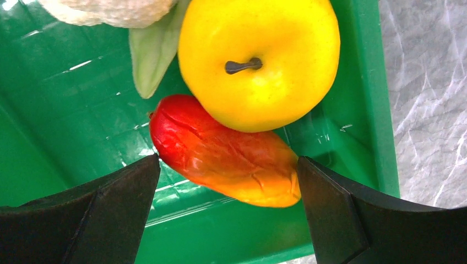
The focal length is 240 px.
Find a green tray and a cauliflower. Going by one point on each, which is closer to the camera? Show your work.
Green tray: at (73, 108), depth ≈ 17.2 cm
Cauliflower: at (130, 14), depth ≈ 9.7 cm
Compare the depths: 9.7 < 17.2
Closer to the camera: cauliflower
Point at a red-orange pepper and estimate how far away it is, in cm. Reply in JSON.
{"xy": [237, 162], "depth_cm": 13.7}
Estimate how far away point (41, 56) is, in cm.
15.7
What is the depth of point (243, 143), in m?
0.138
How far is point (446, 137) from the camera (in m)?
0.193
